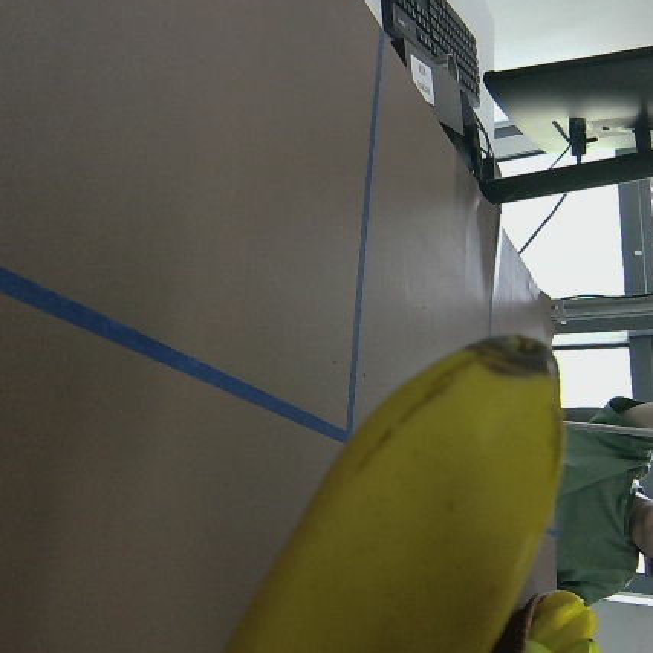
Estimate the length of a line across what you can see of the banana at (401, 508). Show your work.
Actual size ≈ 3.6 cm
Endpoints: (330, 468), (523, 577)
Size in the image = sqrt((523 - 330)^2 + (577 - 468)^2) = 222 px
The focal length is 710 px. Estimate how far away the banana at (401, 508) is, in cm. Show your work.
Depth = focal length * actual size / size in the image = 710 * 3.6 / 222 = 11.5 cm
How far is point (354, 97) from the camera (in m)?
0.616
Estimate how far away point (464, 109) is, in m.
1.104
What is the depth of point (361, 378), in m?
0.582
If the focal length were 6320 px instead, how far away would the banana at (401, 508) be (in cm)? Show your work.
Depth = focal length * actual size / size in the image = 6320 * 3.6 / 222 = 102.5 cm
